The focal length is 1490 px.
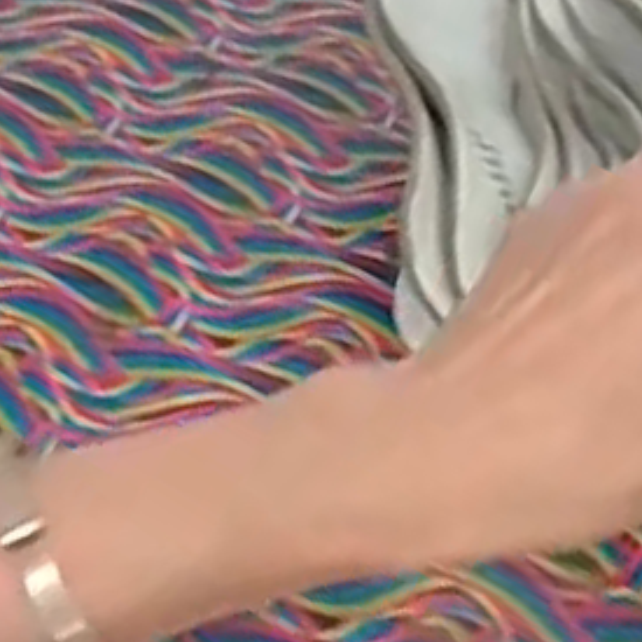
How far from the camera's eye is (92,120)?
69.4 cm

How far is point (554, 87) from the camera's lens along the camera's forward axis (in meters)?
0.648

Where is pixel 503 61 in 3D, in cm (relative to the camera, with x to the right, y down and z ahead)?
(8.0, -11.4, 66.0)

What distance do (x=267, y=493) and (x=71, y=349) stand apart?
292 millimetres

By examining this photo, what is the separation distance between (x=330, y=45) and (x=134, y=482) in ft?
1.536

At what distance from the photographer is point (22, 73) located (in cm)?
71.6

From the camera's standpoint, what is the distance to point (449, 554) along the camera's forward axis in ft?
1.049

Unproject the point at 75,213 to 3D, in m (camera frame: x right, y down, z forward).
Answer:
(-0.108, -0.047, 0.648)

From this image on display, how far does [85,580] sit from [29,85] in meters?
0.449

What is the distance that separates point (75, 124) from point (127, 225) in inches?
3.04

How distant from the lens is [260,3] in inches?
30.34

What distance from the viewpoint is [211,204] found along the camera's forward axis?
0.659m

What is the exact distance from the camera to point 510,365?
12.94 inches

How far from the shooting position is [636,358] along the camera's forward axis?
0.327m

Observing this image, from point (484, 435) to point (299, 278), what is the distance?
31.7 cm

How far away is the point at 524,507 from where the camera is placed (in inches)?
12.66

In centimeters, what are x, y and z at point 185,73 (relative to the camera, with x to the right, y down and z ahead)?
(-6.7, -12.2, 72.8)
